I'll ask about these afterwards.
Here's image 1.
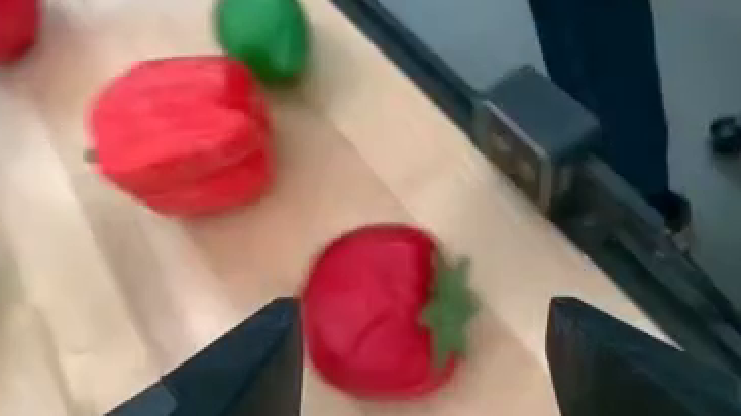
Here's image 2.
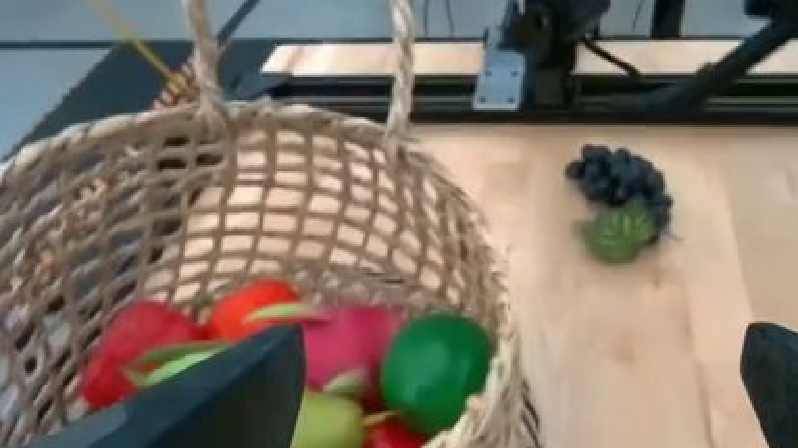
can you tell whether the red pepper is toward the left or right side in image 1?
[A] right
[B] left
[B] left
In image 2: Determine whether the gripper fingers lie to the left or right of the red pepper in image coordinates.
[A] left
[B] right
[B] right
